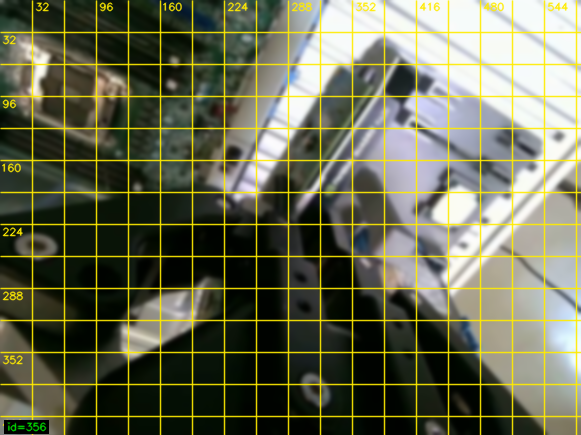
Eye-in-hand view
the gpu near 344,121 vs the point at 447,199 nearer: The gpu near 344,121.
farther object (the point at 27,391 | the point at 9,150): The point at 9,150.
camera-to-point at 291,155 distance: 15.7 centimeters.
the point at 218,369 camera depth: 6.6 centimeters.
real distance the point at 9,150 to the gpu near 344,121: 39.4 centimeters.
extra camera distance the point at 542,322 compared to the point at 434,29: 138.3 centimeters.
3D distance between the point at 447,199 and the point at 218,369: 40.2 centimeters.
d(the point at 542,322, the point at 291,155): 203.6 centimeters.
